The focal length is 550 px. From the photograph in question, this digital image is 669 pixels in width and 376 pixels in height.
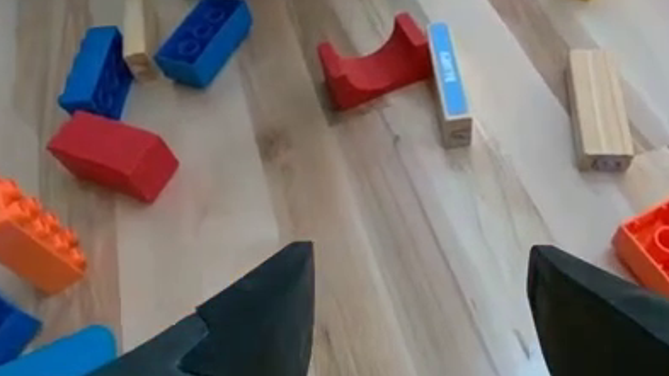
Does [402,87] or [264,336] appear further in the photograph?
[402,87]

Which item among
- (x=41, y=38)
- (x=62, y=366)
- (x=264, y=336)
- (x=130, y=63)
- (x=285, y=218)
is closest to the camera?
(x=264, y=336)

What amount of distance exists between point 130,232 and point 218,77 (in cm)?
11.6

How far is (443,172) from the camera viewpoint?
0.299 metres

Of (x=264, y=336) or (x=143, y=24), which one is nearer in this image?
(x=264, y=336)

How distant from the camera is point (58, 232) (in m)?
0.298

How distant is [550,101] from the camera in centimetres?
31.1

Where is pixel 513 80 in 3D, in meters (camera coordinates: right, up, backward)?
(0.108, 0.065, -0.324)

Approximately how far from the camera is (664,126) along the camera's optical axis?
0.289 meters

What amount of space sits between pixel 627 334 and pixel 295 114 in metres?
0.284

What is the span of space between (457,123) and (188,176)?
0.516ft

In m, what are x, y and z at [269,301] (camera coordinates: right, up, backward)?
(-0.009, -0.016, -0.079)

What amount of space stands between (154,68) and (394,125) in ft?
0.544

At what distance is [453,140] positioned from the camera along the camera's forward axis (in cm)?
30.1

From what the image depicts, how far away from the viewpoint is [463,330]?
0.827ft

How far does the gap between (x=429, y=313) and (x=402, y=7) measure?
21.6 cm

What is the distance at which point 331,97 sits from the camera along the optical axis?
1.118 ft

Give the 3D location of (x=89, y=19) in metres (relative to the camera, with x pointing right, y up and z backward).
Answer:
(-0.183, 0.127, -0.422)

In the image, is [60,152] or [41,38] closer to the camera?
[60,152]

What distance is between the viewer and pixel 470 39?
347mm

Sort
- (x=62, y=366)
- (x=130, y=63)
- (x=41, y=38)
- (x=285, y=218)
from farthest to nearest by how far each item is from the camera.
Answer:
(x=41, y=38)
(x=130, y=63)
(x=285, y=218)
(x=62, y=366)

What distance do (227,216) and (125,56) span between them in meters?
0.132

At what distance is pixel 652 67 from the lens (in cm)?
31.1
